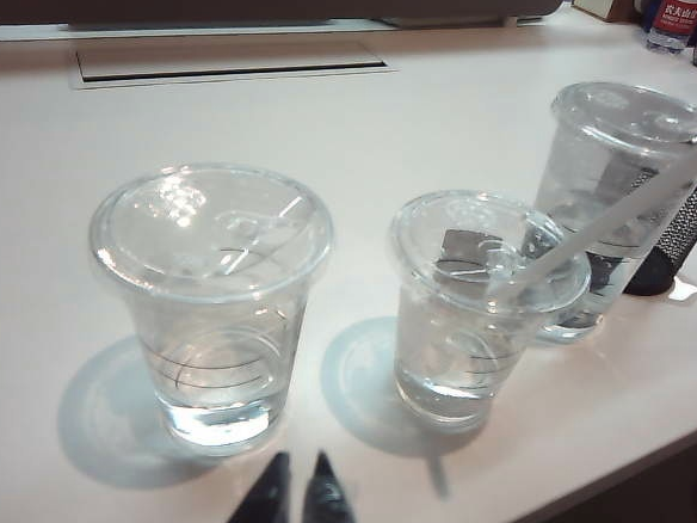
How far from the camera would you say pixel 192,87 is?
About 61.1 centimeters.
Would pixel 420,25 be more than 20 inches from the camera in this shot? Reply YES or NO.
YES.
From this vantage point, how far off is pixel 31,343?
About 31.8 centimeters.
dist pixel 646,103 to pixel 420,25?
About 65.2 centimeters.
